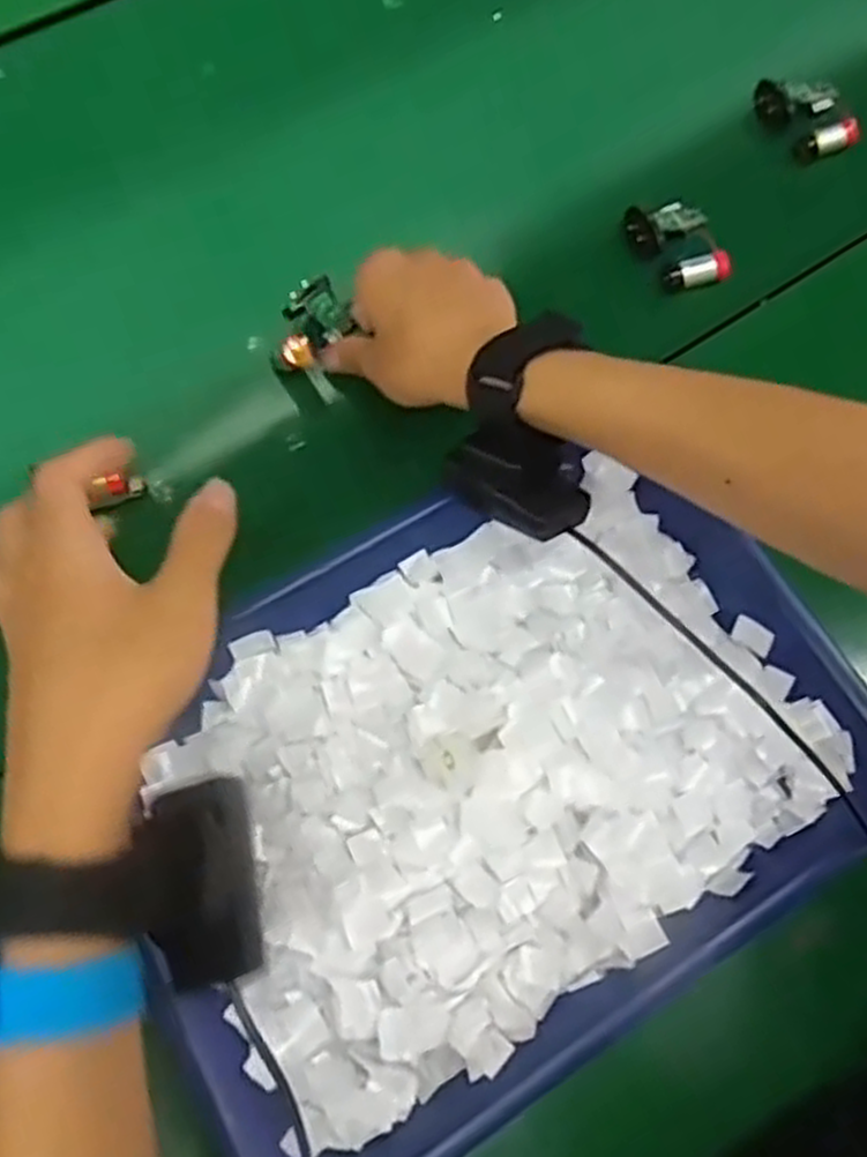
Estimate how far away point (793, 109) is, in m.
0.553
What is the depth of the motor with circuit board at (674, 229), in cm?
52.9
